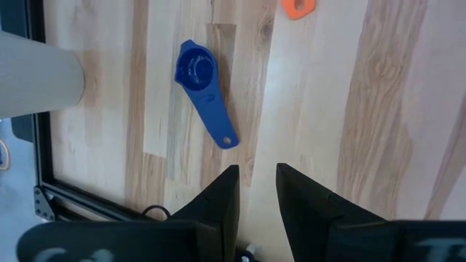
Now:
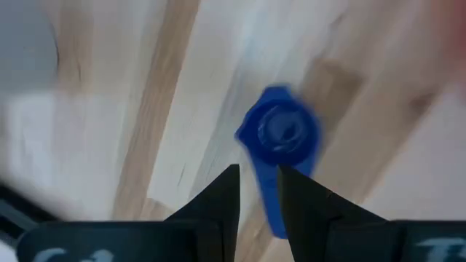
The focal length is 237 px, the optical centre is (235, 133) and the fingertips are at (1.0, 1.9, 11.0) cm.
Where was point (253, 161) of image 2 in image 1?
[187, 92]
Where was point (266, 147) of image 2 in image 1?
[193, 81]
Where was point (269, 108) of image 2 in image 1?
[191, 56]
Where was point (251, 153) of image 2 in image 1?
[185, 87]
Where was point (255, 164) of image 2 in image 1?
[189, 94]
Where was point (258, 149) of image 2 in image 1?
[189, 83]
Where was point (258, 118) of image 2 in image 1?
[186, 64]
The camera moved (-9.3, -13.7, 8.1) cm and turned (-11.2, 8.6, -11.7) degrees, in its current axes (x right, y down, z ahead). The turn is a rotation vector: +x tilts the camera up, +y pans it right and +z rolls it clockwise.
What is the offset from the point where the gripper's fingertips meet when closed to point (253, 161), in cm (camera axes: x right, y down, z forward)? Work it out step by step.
In image 1: (187, 92)
Lens distortion: small
Without the rotation = (187, 92) rotated by (11.2, -8.6, 11.7) degrees = (160, 25)
Disparity in y = 25 - 161 = -136 px
Pixels from centre = 25 - 133 = -108 px
Depth = (focal length × move down - pixels from centre × move ahead) / disparity = (237 × (-13.7) - (-108) × 8.1) / (-136) = (-3246.9 - (-874.8)) / (-136) = -2372.1 / (-136) = 17.4 cm
Right of the camera = (x - centre x) × depth / focal length = (253 - 235) × 17.4 / 237 = 1.3 cm
Down from the camera = (y - centre y) × depth / focal length = (161 - 133) × 17.4 / 237 = 2.1 cm
Offset = (right, down, depth) - fingertips = (1.3, 2.1, 17.4) - (1.0, 1.9, 11.0) = (0.3, 0.2, 6.4) cm
Between the fingers? no
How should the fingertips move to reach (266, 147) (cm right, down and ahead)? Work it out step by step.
In image 1: (193, 81)
Lens distortion: small
Without the rotation = (193, 81) rotated by (11.2, -8.6, 11.7) degrees = (169, 14)
Disparity in y = 14 - 147 = -133 px
Pixels from centre = 14 - 133 = -119 px
Depth = (focal length × move down - pixels from centre × move ahead) / disparity = (237 × (-13.7) - (-119) × 8.1) / (-133) = (-3246.9 - (-963.9)) / (-133) = -2283 / (-133) = 17.2 cm
Right of the camera = (x - centre x) × depth / focal length = (266 - 235) × 17.2 / 237 = 2.2 cm
Down from the camera = (y - centre y) × depth / focal length = (147 - 133) × 17.2 / 237 = 1.0 cm
Offset = (right, down, depth) - fingertips = (2.2, 1.0, 17.2) - (1.0, 1.9, 11.0) = (1.2, -0.9, 6.2) cm
Between the fingers? no
